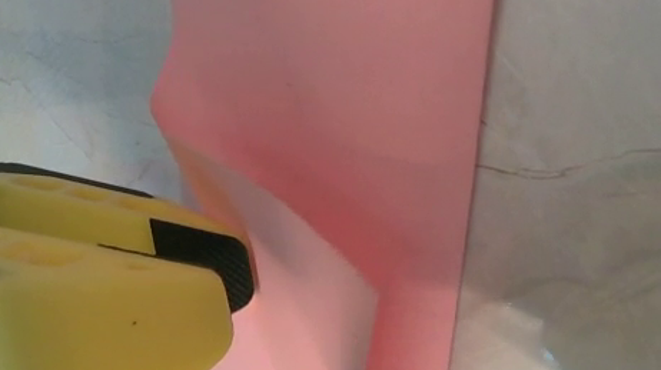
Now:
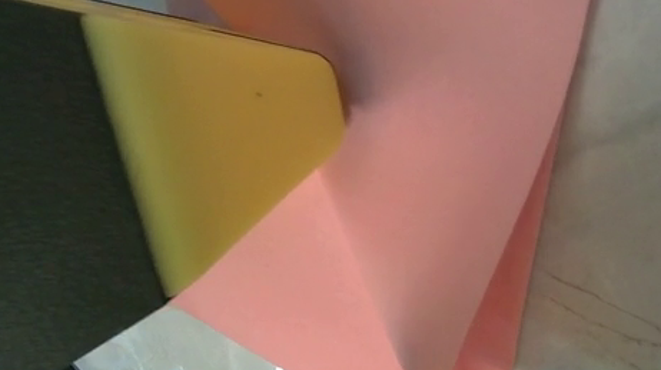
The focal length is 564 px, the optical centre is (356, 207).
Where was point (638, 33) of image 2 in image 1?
[508, 234]
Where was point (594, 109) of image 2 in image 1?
[485, 279]
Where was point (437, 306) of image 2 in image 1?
out of view
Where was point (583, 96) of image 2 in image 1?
[477, 270]
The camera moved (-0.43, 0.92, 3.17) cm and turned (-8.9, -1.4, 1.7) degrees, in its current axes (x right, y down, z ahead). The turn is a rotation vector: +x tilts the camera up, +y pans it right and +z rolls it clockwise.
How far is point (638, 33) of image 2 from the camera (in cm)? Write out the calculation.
Same point in image 1: (508, 234)
Lens distortion: small
Corrected for the turn = (508, 234) rotated by (8.9, 1.4, -1.7) degrees = (523, 141)
Parallax in x = 523 - 638 = -115 px
Pixels from centre = 523 - 356 = 167 px
Depth = (focal length * move right - pixels from centre * move ahead) / parallax = (564 * (-0.43) - 167 * 3.17) / (-115) = (-242.52 - 529.39) / (-115) = -771.91 / (-115) = 6.7 cm
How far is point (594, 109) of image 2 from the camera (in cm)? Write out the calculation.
Same point in image 1: (485, 279)
Lens distortion: small
Corrected for the turn = (485, 279) rotated by (8.9, 1.4, -1.7) degrees = (499, 187)
Parallax in x = 499 - 594 = -95 px
Pixels from centre = 499 - 356 = 143 px
Depth = (focal length * move right - pixels from centre * move ahead) / parallax = (564 * (-0.43) - 143 * 3.17) / (-95) = (-242.52 - 453.31) / (-95) = -695.83 / (-95) = 7.3 cm
